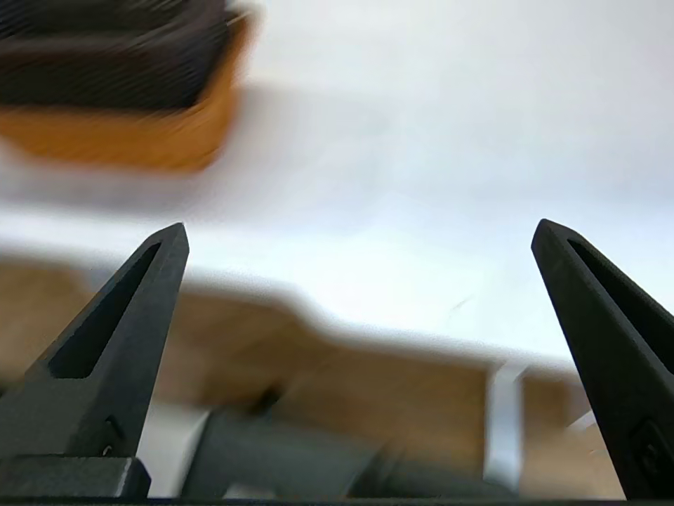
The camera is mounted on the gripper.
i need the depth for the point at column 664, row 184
~41.3 cm
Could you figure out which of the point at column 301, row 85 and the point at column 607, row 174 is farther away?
The point at column 301, row 85
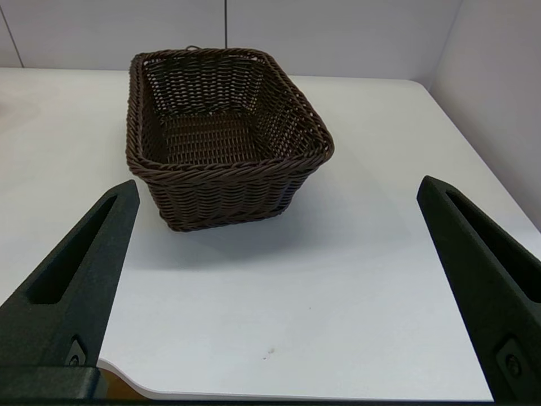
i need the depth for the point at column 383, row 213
~42.7 cm
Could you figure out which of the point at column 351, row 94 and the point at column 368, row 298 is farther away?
The point at column 351, row 94
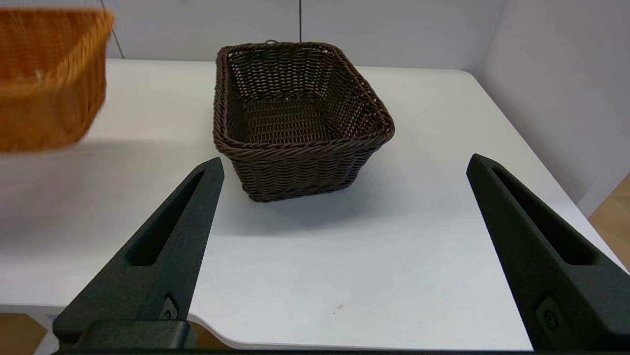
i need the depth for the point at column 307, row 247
~33.5 cm
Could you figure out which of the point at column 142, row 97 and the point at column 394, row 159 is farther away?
The point at column 142, row 97
